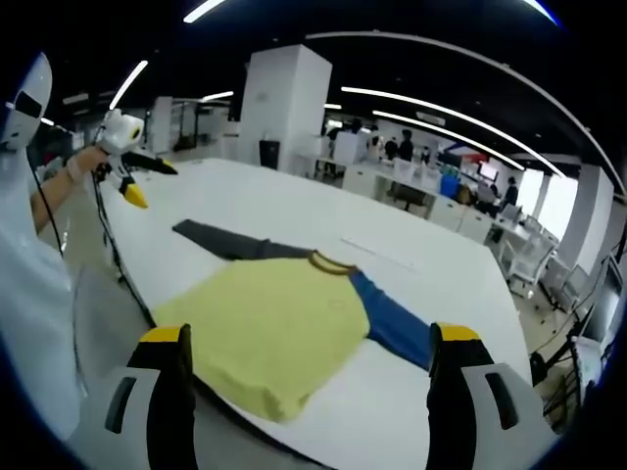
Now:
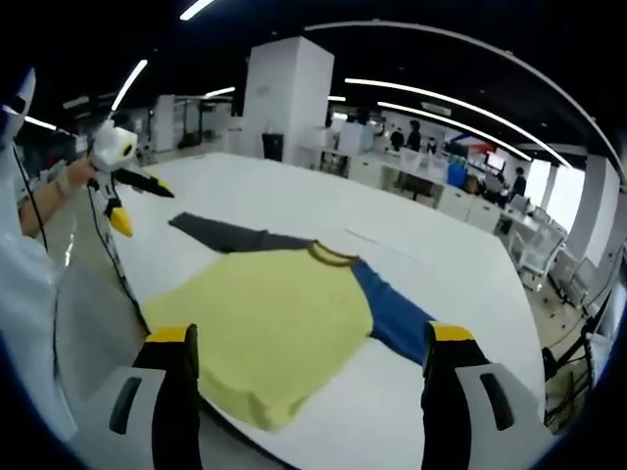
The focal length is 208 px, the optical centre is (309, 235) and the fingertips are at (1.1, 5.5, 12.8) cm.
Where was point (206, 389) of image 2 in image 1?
[219, 386]
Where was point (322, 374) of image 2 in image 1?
[325, 371]
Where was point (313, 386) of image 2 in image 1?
[316, 384]
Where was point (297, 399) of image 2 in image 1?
[303, 395]
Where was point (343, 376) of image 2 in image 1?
[342, 375]
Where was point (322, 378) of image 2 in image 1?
[326, 375]
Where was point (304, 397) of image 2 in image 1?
[308, 393]
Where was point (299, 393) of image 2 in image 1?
[304, 389]
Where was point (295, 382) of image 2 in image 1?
[302, 379]
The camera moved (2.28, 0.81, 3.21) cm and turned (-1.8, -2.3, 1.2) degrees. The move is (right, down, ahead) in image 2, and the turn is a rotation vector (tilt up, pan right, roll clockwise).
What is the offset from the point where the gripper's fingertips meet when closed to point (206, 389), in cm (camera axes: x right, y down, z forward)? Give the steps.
Match in image 1: (219, 386)
Lens distortion: too large to triangulate
Estimated depth: about 19.7 cm
Right of the camera: about -14.0 cm
Down from the camera: about 20.8 cm
From the fingertips = (right, down, depth) - fingertips = (-14.0, 20.8, 19.7) - (1.1, 5.5, 12.8) = (-15.1, 15.3, 6.9) cm
Between the fingers? no
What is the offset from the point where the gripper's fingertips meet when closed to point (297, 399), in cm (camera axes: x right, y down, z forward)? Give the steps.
Match in image 1: (303, 395)
Lens distortion: too large to triangulate
Estimated depth: about 20.3 cm
Right of the camera: about -1.6 cm
Down from the camera: about 20.9 cm
From the fingertips = (right, down, depth) - fingertips = (-1.6, 20.9, 20.3) - (1.1, 5.5, 12.8) = (-2.7, 15.4, 7.5) cm
Between the fingers? no
